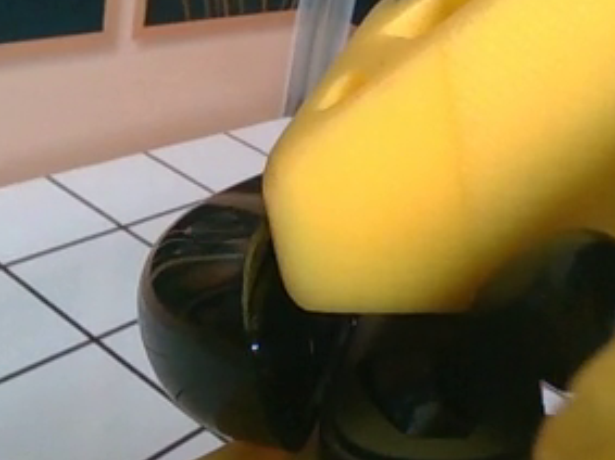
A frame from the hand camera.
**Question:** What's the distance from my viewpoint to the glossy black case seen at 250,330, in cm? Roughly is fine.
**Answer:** Estimated at 8 centimeters.

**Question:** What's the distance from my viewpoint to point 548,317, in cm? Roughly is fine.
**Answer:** Estimated at 8 centimeters.

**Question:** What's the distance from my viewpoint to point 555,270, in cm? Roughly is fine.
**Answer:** Estimated at 8 centimeters.

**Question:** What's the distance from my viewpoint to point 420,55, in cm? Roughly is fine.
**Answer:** Estimated at 8 centimeters.

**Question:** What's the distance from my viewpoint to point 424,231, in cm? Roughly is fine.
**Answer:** Estimated at 9 centimeters.

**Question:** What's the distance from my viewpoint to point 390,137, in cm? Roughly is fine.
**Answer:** Estimated at 8 centimeters.

